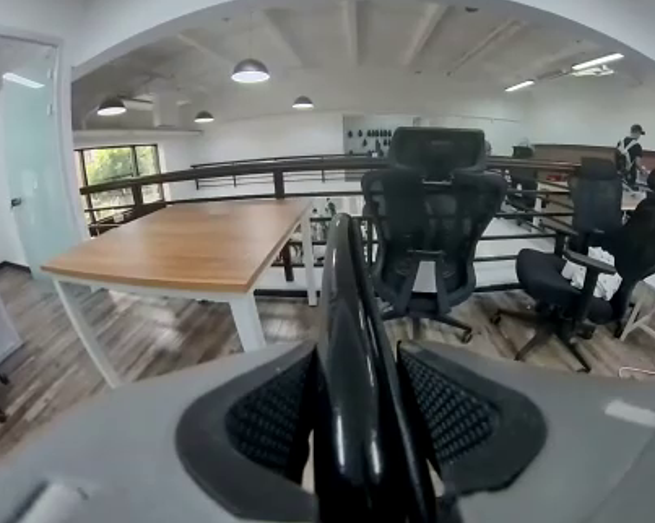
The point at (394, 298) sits 1.11 m from the camera.
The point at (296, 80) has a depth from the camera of 4.93 m.
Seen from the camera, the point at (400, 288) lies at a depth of 1.09 m.
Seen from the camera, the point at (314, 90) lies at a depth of 5.04 m.
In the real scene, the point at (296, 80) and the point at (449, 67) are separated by 3.81 m, point to point.
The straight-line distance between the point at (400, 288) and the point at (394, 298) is 0.06 m.
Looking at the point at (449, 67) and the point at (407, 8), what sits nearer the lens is the point at (407, 8).
